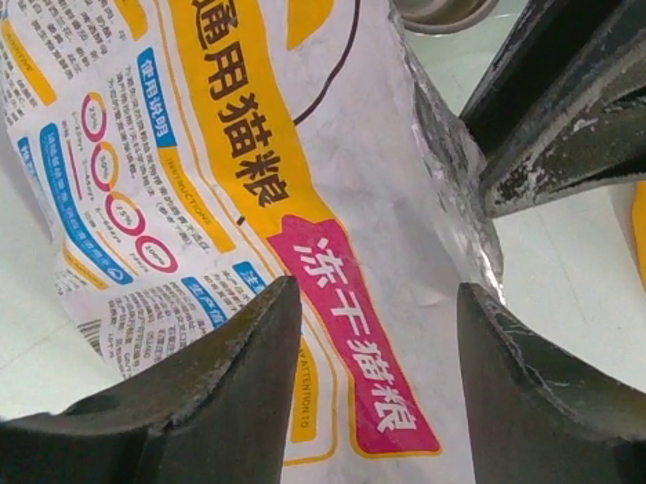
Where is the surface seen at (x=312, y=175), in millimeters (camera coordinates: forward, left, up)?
(163, 2, 18)

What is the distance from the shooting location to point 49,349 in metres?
0.381

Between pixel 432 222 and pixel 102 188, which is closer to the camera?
pixel 432 222

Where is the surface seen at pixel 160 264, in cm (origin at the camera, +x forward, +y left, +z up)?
(22.3, 5.8, -0.8)

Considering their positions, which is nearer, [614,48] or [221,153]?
[614,48]

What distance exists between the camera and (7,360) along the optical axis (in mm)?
375

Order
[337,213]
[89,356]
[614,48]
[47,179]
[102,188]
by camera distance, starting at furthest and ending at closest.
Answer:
[89,356] > [47,179] > [102,188] > [337,213] > [614,48]

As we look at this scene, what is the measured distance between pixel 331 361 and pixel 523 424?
11.6 cm

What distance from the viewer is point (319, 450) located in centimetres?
19.8

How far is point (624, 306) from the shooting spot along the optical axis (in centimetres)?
50.4

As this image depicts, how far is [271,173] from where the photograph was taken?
0.172m

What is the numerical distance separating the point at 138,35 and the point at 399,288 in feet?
0.386

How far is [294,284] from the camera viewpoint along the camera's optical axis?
0.475 feet

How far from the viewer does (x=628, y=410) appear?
2.66 inches

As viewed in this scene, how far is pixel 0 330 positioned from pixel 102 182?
201 mm

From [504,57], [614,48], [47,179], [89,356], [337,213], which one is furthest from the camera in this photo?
[89,356]

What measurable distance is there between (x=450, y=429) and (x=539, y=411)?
108 mm

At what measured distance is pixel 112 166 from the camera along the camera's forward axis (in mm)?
217

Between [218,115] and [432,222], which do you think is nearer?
[432,222]

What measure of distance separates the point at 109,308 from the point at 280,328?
15.3cm

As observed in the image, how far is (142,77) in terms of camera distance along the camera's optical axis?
19.8 cm

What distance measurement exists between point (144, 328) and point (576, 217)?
0.382 metres

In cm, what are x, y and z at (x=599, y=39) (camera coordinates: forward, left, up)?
(10.8, -5.3, 3.9)
